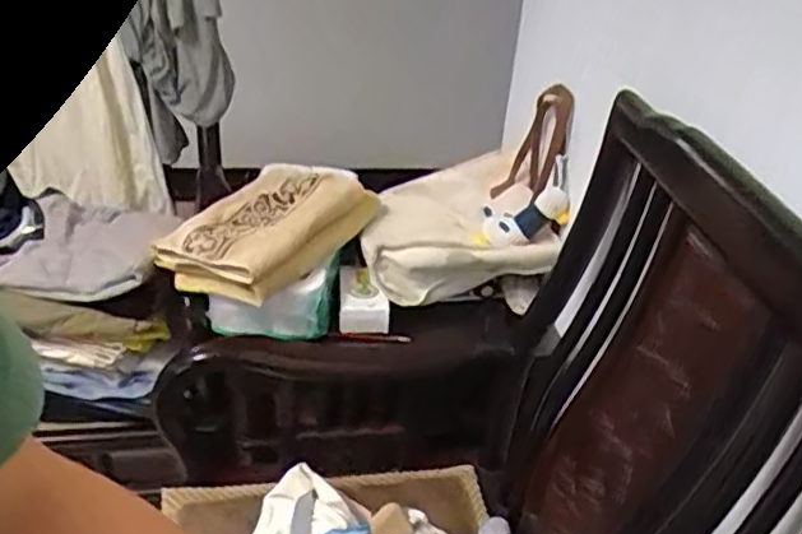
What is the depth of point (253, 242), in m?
1.196
